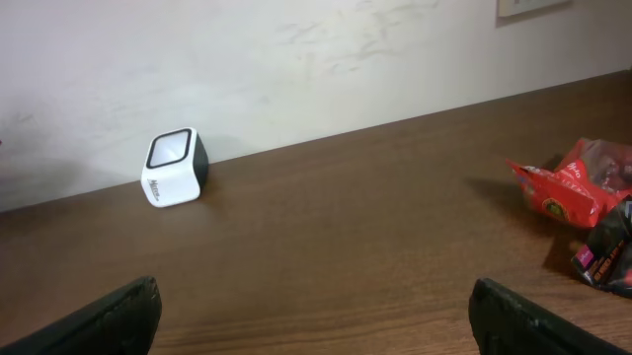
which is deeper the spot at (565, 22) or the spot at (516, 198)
The spot at (565, 22).
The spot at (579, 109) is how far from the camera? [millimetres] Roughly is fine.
Approx. 496 millimetres.
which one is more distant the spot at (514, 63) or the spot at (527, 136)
The spot at (514, 63).
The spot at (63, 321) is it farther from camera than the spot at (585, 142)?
No.
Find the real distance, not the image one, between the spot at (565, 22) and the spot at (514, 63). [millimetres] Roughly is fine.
Approx. 96 millimetres.
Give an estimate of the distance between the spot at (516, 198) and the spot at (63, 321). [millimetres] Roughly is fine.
Approx. 403 millimetres.
